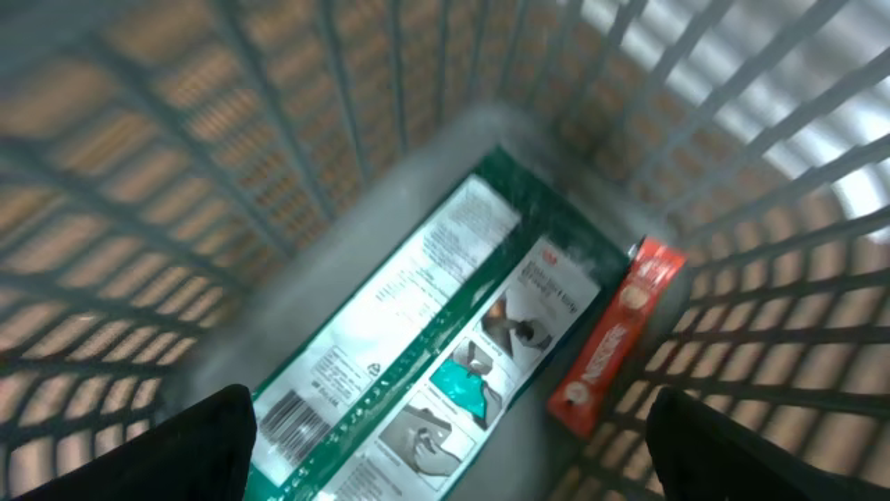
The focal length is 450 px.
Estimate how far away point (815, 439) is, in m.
0.18
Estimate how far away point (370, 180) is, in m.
0.31
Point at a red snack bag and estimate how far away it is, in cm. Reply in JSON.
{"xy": [573, 404], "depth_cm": 30.6}
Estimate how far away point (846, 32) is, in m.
0.19
